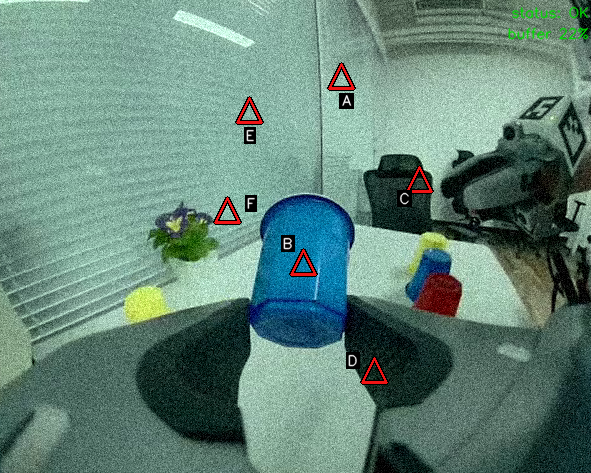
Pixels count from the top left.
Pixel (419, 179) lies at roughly 1.152 m from the camera.
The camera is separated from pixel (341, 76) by 0.780 m.
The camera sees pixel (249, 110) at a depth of 0.408 m.
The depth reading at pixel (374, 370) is 0.059 m.
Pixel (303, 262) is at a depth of 0.077 m.
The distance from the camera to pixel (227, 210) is 0.439 m.
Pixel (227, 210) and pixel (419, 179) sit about 1.322 m from each other.
